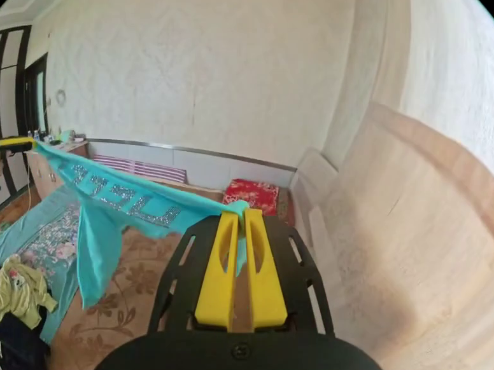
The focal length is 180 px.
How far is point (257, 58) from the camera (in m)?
1.01
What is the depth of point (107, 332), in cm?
54.0
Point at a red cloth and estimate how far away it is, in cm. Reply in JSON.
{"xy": [263, 196], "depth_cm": 131.3}
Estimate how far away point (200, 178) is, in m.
1.60
